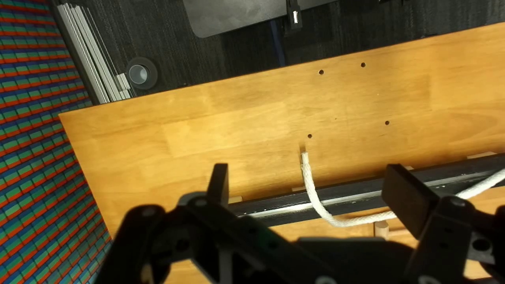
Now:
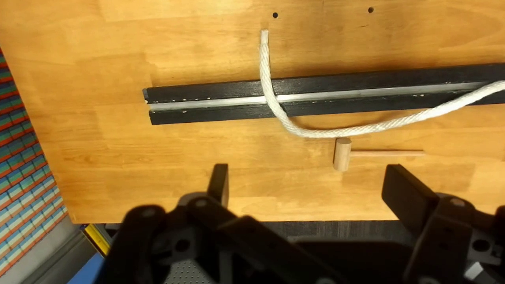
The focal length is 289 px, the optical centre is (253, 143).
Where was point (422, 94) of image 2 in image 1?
[443, 185]
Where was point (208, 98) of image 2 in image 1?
[264, 210]
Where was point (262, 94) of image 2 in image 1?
[309, 200]
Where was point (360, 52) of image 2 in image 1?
[383, 154]
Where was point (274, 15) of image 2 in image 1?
[309, 136]
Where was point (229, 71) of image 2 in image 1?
[275, 181]
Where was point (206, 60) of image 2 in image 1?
[256, 175]
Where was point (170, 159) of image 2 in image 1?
hidden
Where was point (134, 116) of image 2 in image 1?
hidden
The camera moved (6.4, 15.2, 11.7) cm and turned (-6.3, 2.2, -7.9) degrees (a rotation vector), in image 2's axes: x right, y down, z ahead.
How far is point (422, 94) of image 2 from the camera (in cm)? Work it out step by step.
In image 1: (443, 185)
Lens distortion: small
Without the rotation = (443, 185) rotated by (6.3, -2.2, 7.9) degrees = (420, 176)
Disparity in y = 176 - 94 = 82 px
Pixels from centre = 176 - 143 = 33 px
Depth = (focal length * move down - pixels from centre * move ahead) / disparity = (289 * 15.2 - 33 * 11.7) / 82 = (4392.8 - 386.1) / 82 = 4006.7 / 82 = 48.9 cm
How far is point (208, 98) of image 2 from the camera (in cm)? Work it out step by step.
In image 1: (264, 210)
Lens distortion: small
Without the rotation = (264, 210) rotated by (6.3, -2.2, 7.9) degrees = (246, 177)
Disparity in y = 177 - 98 = 79 px
Pixels from centre = 177 - 143 = 34 px
Depth = (focal length * move down - pixels from centre * move ahead) / disparity = (289 * 15.2 - 34 * 11.7) / 79 = (4392.8 - 397.8) / 79 = 3995 / 79 = 50.6 cm
